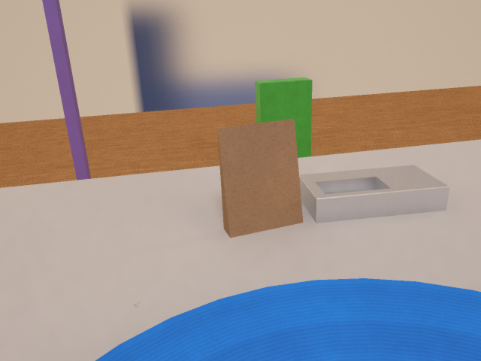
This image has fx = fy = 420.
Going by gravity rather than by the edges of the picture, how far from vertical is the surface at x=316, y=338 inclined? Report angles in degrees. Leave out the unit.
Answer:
74
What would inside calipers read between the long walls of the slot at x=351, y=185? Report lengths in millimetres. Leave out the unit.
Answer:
22
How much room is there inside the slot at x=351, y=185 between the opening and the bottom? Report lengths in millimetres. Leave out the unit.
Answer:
8
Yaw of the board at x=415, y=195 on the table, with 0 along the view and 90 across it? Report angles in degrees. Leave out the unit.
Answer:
83
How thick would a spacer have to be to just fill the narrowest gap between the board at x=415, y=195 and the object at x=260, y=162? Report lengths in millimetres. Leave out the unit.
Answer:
7
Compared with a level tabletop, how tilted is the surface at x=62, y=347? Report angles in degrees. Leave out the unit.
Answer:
0
